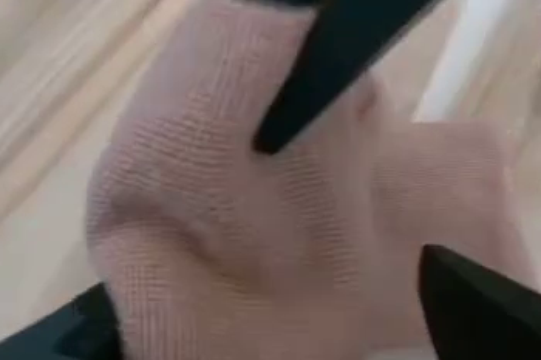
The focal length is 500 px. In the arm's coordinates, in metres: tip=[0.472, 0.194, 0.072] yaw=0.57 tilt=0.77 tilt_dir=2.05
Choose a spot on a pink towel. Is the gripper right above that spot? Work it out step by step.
Pink towel: pixel (223, 244)
Spot straight below the gripper: (274, 308)
Error right in the image ≈ -0.019 m
Error up in the image ≈ -0.004 m
Image right, in the arm's axes = (cos(yaw), sin(yaw)) = (cos(0.57), sin(0.57)) = (0.842, 0.540)
Image up, in the arm's axes = (-sin(yaw), cos(yaw)) = (-0.540, 0.842)
Move = error right × image right + error up × image up = -0.019 × (0.842, 0.540) + (-0.004) × (-0.540, 0.842) = (-0.014, -0.014) m
Target = tip + move = (0.472, 0.194) + (-0.014, -0.014) = (0.458, 0.180) m
Distance to move = √((-0.014)² + (-0.014)²) = 0.01980 m
Lined up (within 0.02 m)? 0.01980 < 0.02, so yes
